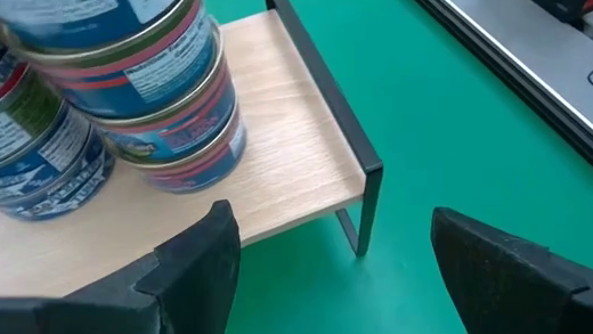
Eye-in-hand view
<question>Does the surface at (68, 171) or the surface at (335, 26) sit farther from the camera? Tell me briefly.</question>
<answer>The surface at (335, 26), by depth.</answer>
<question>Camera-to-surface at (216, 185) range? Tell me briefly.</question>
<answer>Its depth is about 250 mm.</answer>
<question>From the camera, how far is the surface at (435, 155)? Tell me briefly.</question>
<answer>Close to 417 mm.</answer>
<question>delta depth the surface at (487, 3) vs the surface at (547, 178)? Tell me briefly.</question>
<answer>It's 1472 mm deeper.</answer>
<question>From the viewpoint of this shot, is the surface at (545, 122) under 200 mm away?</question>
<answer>No</answer>
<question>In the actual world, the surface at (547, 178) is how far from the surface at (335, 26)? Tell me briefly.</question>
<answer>That's roughly 342 mm.</answer>
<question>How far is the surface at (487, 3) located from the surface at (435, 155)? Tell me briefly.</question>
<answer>About 1862 mm apart.</answer>
